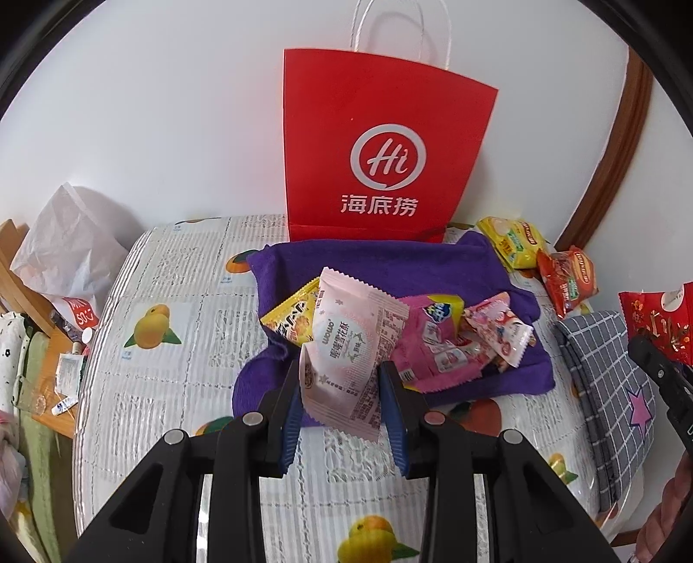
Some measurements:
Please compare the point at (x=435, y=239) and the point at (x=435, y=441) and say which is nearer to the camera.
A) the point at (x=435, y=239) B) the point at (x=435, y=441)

B) the point at (x=435, y=441)

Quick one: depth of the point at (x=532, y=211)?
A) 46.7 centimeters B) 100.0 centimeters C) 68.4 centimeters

A) 46.7 centimeters

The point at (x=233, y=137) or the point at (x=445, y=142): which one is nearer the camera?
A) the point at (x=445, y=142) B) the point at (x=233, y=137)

A) the point at (x=445, y=142)

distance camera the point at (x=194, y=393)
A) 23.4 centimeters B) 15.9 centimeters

A) 23.4 centimeters

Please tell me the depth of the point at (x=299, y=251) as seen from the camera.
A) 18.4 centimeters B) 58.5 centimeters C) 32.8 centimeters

C) 32.8 centimeters

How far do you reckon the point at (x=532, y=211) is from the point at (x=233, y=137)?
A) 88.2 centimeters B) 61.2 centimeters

B) 61.2 centimeters

